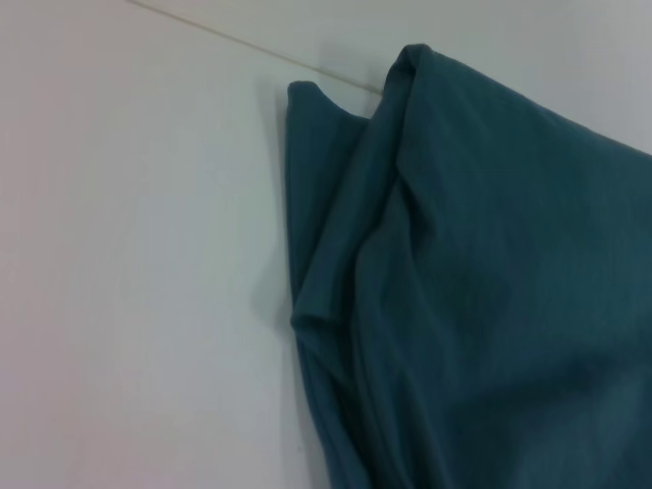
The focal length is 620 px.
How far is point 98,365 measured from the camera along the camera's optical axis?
18.5cm

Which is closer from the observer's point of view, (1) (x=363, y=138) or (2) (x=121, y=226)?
(2) (x=121, y=226)

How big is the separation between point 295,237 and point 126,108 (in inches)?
3.20

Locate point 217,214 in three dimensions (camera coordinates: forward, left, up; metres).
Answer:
(0.233, 0.038, 0.013)

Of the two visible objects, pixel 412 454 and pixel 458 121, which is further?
pixel 458 121

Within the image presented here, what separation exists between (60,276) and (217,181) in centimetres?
7.1

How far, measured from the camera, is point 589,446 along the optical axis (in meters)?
0.24

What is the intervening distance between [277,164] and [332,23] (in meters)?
0.11

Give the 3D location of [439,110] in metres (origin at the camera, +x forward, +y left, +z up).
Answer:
(0.285, -0.055, 0.063)

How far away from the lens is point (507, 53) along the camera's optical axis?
0.40 m

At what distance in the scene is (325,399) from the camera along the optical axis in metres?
0.21

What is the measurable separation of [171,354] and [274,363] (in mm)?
35

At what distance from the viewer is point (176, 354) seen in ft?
0.65

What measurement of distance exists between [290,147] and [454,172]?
73 millimetres

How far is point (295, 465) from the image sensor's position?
0.20 m

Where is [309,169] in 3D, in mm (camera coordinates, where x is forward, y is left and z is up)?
(262, 4, 34)

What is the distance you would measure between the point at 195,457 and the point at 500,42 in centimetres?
32.6

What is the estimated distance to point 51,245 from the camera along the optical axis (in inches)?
7.76

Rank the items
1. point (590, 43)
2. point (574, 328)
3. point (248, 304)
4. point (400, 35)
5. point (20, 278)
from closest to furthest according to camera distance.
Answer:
1. point (20, 278)
2. point (248, 304)
3. point (574, 328)
4. point (400, 35)
5. point (590, 43)

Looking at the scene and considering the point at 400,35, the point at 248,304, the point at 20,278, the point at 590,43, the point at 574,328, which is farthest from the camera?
the point at 590,43

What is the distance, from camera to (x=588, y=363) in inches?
10.13

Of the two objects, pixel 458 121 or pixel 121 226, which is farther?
pixel 458 121

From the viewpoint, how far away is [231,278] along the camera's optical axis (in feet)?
0.72
